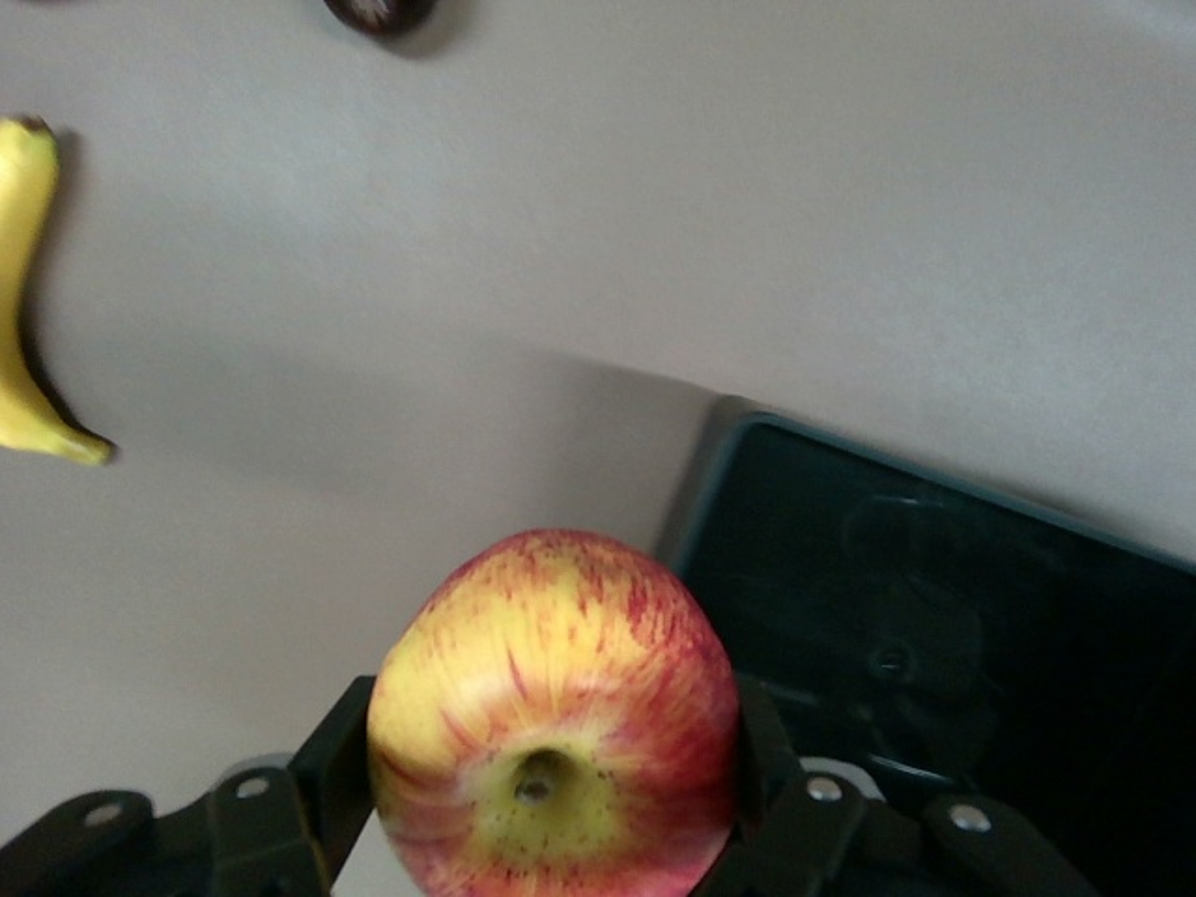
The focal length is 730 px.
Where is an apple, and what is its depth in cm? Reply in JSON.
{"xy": [554, 718], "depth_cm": 11.7}
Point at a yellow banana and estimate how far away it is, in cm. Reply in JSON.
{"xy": [30, 425], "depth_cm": 42.0}
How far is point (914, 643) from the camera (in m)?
0.443
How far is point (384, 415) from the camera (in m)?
0.432
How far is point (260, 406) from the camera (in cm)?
43.4
